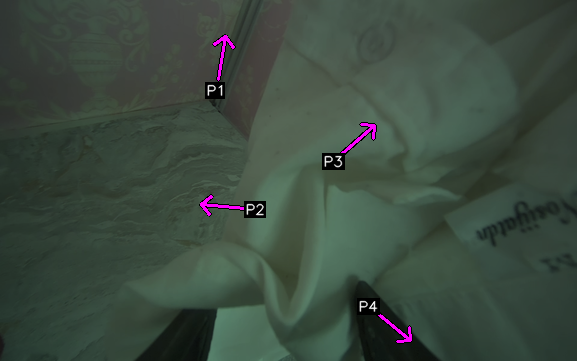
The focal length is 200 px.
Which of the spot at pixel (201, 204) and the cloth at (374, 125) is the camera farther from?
That would be the spot at pixel (201, 204).
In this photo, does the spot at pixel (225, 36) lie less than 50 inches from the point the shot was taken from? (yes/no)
Yes
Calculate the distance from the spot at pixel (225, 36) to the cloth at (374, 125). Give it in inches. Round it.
Roughly 25 inches.
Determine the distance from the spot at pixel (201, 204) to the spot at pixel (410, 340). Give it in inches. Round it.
~17 inches
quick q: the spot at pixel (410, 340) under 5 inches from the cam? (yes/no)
Yes
